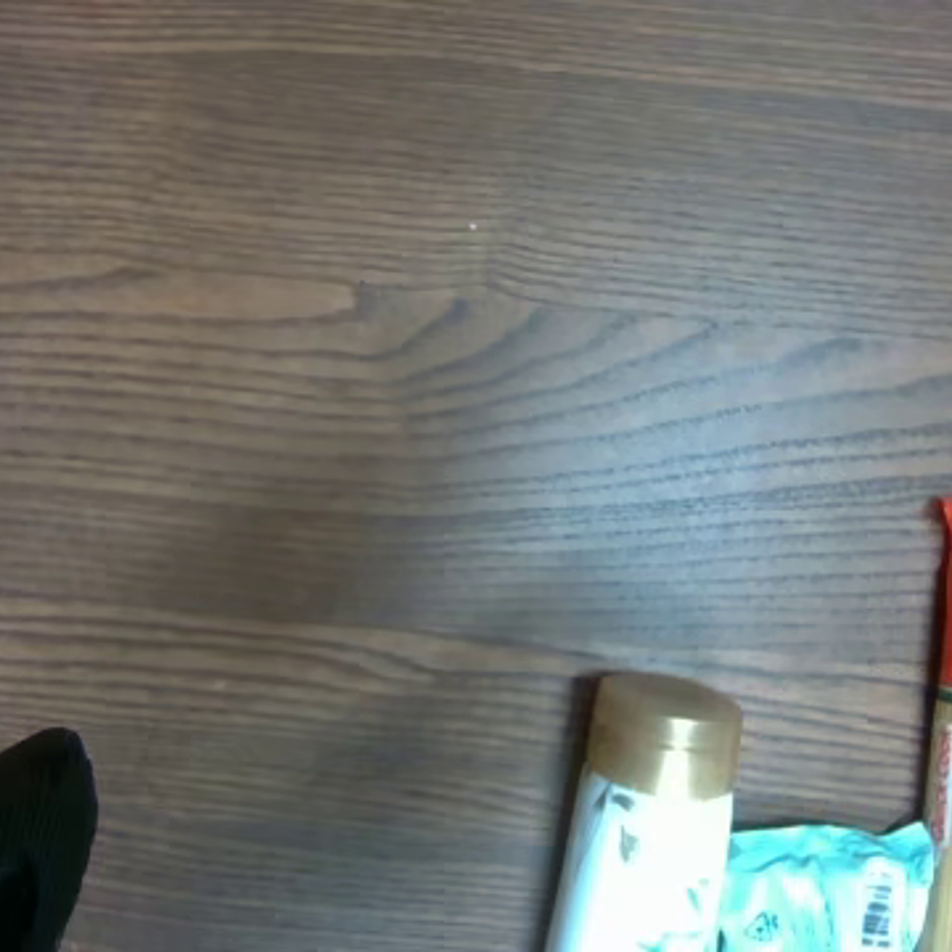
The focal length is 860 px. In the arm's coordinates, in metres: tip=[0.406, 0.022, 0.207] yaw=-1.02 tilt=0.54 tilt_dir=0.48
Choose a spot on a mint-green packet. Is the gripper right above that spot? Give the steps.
Mint-green packet: at (826, 884)
Spot straight below the gripper: (501, 622)
Offset right in the image: about 0.108 m
Offset up in the image: about -0.083 m
Image right, in the arm's axes = (cos(yaw), sin(yaw)) = (cos(-1.02), sin(-1.02)) = (0.523, -0.852)
Image up, in the arm's axes = (-sin(yaw), cos(yaw)) = (0.852, 0.523)
Move = offset right * image right + offset up * image up = 0.108 * (0.523, -0.852) + (-0.083) * (0.852, 0.523) = (-0.014, -0.135) m
Target = tip + move = (0.406, 0.022) + (-0.014, -0.135) = (0.392, -0.113) m
Length of the move = sqrt((-0.014)^2 + (-0.135)^2) = 0.136 m
Lined up (within 0.02 m)? 0.136 >= 0.02, so no
